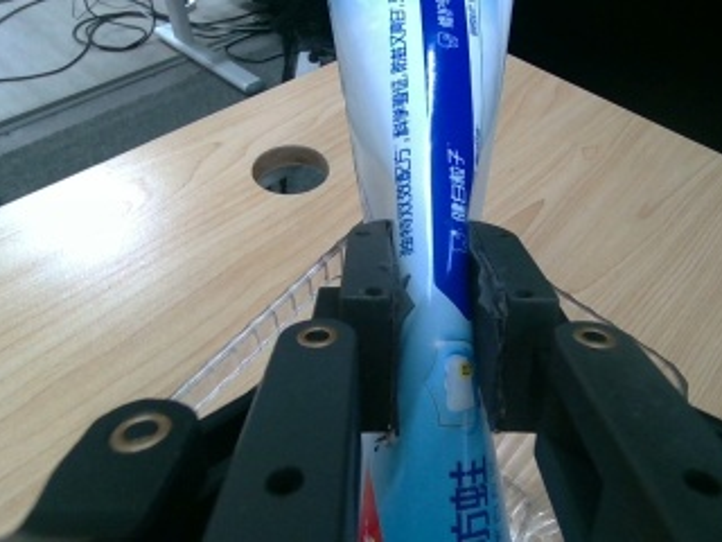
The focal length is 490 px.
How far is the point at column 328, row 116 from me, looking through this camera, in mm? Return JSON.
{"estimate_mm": 360}
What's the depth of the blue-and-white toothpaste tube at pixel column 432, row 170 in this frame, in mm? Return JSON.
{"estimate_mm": 99}
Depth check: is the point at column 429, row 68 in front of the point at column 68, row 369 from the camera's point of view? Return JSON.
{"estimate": true}
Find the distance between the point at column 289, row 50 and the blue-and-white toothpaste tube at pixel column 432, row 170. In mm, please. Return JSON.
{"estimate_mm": 1621}
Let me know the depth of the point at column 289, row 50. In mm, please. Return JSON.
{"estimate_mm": 1555}
